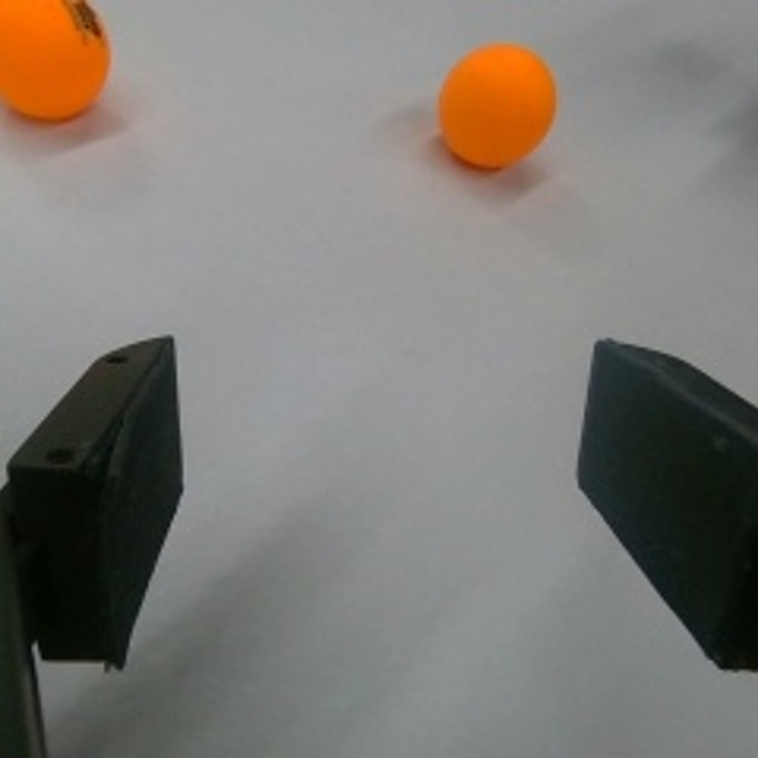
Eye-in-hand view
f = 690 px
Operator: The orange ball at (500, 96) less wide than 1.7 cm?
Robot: nope
